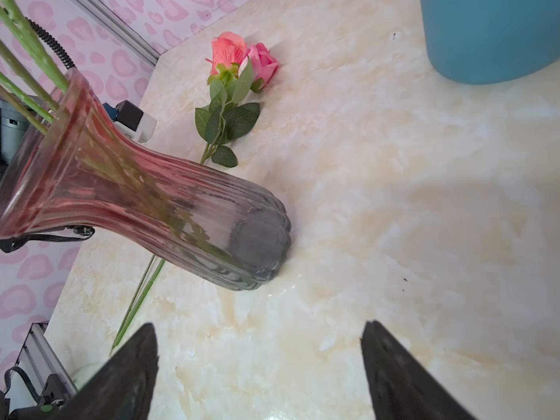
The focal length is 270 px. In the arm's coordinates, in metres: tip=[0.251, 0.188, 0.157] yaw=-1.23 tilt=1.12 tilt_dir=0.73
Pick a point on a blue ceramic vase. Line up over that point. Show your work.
Blue ceramic vase: pixel (510, 9)
Where the gripper would land: (380, 342)
Offset right in the picture ≈ 0.132 m
Offset up in the picture ≈ 0.163 m
Picture right, in the arm's axes = (cos(yaw), sin(yaw)) = (cos(-1.23), sin(-1.23)) = (0.334, -0.942)
Picture up, in the arm's axes = (-sin(yaw), cos(yaw)) = (0.942, 0.334)
Move = offset right · picture right + offset up · picture up = 0.132 · (0.334, -0.942) + 0.163 · (0.942, 0.334) = (0.198, -0.070) m
Goal = tip + move = (0.251, 0.188) + (0.198, -0.070) = (0.449, 0.118) m
Distance to move = √(0.198² + (-0.070)²) = 0.210 m
Lined up to begin with (within 0.02 m)? 0.210 ≥ 0.02, so no
